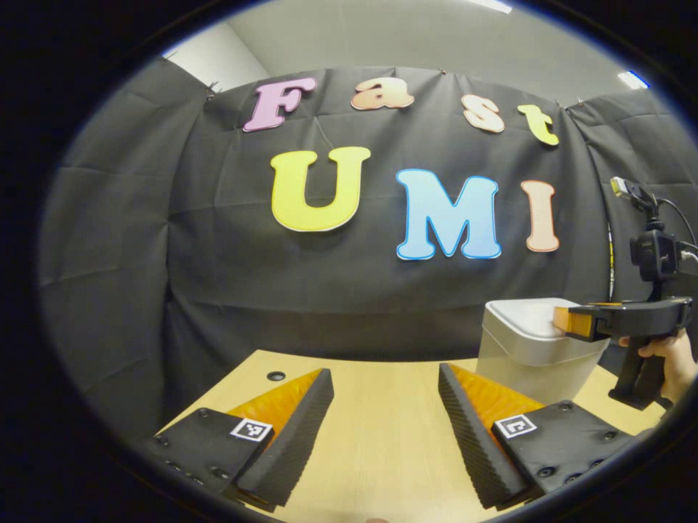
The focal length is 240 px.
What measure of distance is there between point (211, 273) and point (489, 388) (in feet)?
3.29

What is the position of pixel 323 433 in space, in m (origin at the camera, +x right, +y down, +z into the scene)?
(-0.072, 0.426, 0.380)

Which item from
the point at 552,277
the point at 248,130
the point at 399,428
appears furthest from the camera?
the point at 248,130

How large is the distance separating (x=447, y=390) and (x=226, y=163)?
1.10 meters

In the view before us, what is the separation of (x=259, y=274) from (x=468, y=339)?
2.591 ft

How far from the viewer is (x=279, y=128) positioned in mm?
788

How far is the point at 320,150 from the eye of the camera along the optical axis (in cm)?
76.2

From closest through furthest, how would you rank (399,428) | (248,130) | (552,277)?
(399,428) → (552,277) → (248,130)

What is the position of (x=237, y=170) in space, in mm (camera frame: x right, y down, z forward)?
(-471, -427, 820)

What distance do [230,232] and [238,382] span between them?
0.61m

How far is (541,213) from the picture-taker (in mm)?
637

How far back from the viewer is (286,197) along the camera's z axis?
2.539ft

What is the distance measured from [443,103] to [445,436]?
1.22 meters

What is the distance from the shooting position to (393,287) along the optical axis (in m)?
0.72

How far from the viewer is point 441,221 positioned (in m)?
0.70

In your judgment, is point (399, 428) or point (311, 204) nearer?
point (399, 428)

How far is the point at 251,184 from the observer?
80.6 centimetres

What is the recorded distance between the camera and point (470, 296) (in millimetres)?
684

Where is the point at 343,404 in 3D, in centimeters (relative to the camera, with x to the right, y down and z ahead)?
(-2.6, 41.6, 49.3)

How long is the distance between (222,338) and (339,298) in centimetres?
59.2

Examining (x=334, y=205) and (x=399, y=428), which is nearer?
(x=399, y=428)

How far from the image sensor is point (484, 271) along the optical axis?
0.68m
